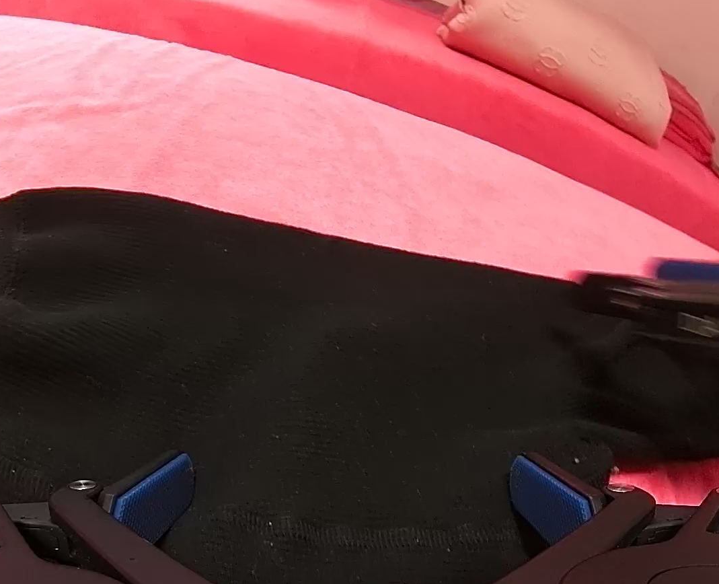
### Camera-to-black pants @ <268, 352> range, in metres? Answer in JSON.
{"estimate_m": 0.172}

### From the camera's point of view, is the surface at <592, 29> more than 0.5 m away? Answer in JSON.
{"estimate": true}

### What depth would a depth sensor at the camera report for the surface at <174, 313>, in metres? Answer in JSON.
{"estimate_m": 0.172}

